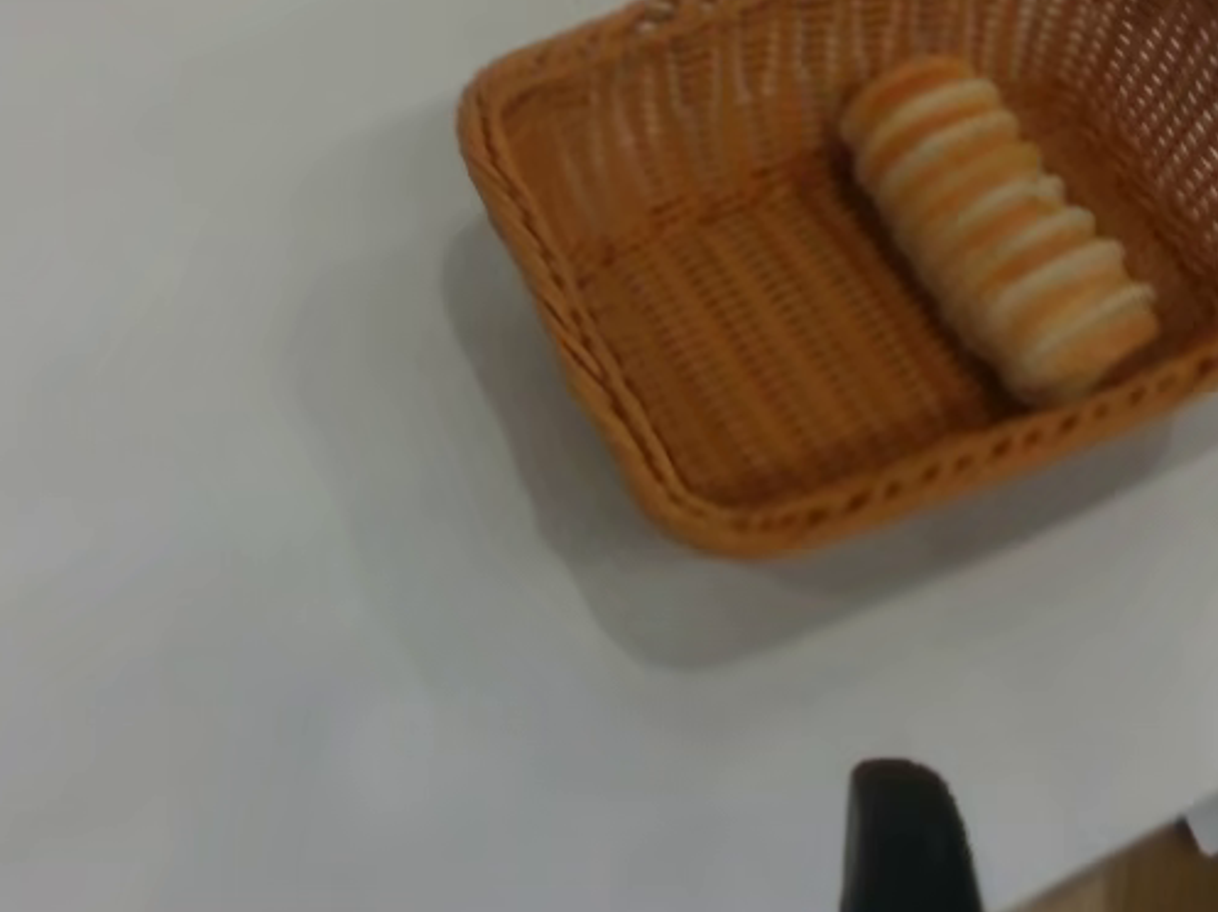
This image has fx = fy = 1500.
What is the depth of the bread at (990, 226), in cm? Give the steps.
Actual size ≈ 5.8 cm
Opposite edges: (919, 283), (1054, 177)
Apparent size = sqrt((1054 - 919)^2 + (283 - 177)^2) = 172 px
Distance from the camera = focal length * actual size / apparent size = 1500 * 5.8 / 172 = 50.6 cm
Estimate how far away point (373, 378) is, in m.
0.539
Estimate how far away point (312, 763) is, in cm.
47.0
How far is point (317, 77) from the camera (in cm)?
60.3
